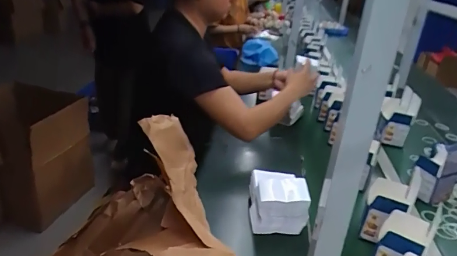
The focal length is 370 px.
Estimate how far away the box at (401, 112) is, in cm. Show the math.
Edge pixels: (408, 85), (385, 144)
Actual span ≈ 21.8 cm
Span in the image = √((408 − 385)² + (144 − 85)²) = 63 px
Distance from the camera = focal length × actual span / span in the image = 370 × 21.8 / 63 = 128.0 cm
